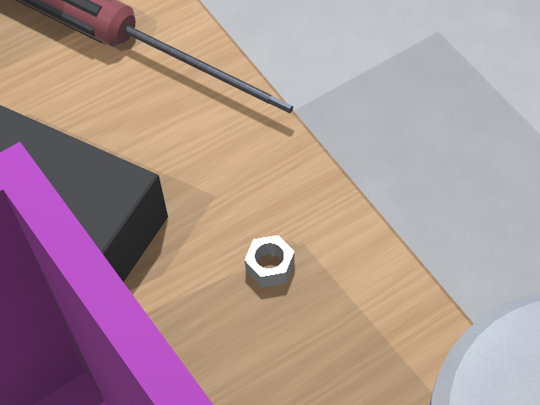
Operator: Which is the far one, the nut at (x=263, y=250) or the surface at (x=94, y=248)?
Robot: nut at (x=263, y=250)
Operator: Looking at this photo, is the surface at (x=385, y=16) farther from the camera than the surface at (x=138, y=359)? Answer yes or no.
Robot: Yes
Operator: How much more depth does the surface at (x=505, y=50) have than the surface at (x=24, y=267) in cm? No need to be exact. Leave out the unit.
Robot: 115
Operator: How much distance lies between the nut at (x=263, y=250) and the surface at (x=505, y=50), point to point in cm? No need to be exact. Leave out the unit.
Robot: 113
Operator: Along the viewing direction, how far away is the surface at (x=321, y=295) in cm? No need to be exact. Leave out the unit.
Robot: 40
